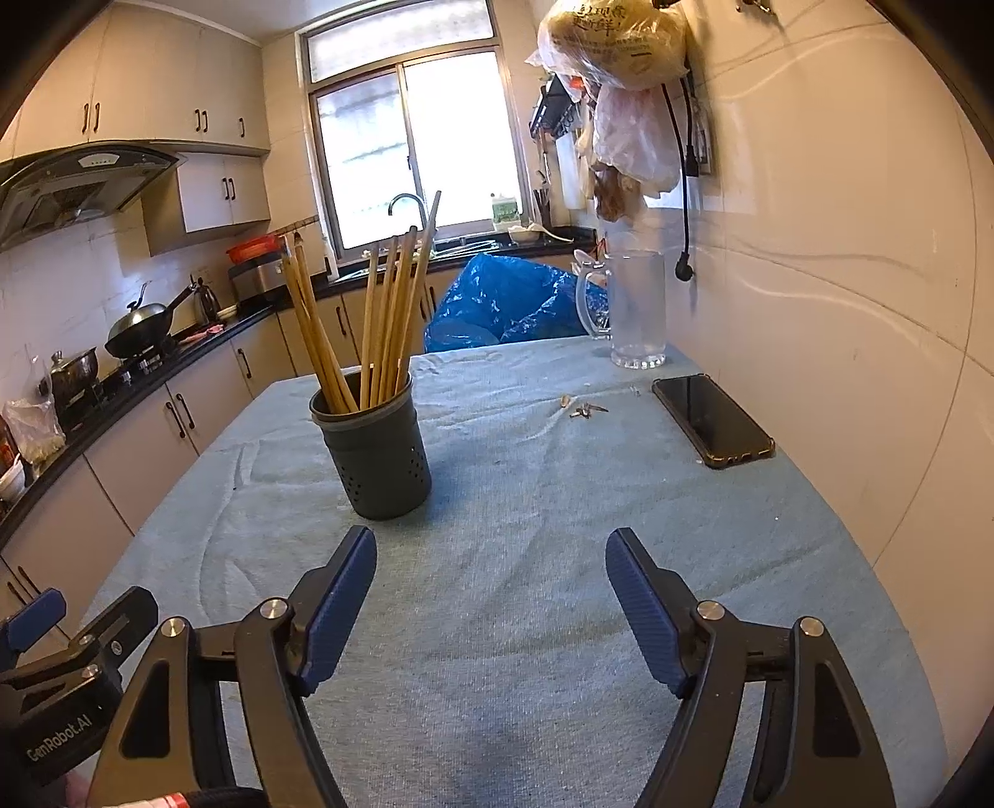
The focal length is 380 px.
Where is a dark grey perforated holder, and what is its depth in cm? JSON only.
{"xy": [379, 461], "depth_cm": 26.8}
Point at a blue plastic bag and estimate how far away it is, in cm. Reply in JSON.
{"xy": [504, 303], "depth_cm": 84.5}
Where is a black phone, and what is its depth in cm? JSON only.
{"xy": [714, 423], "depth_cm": 32.9}
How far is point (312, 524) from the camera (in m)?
0.30
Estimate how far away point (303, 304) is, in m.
0.27
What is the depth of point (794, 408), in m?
0.39
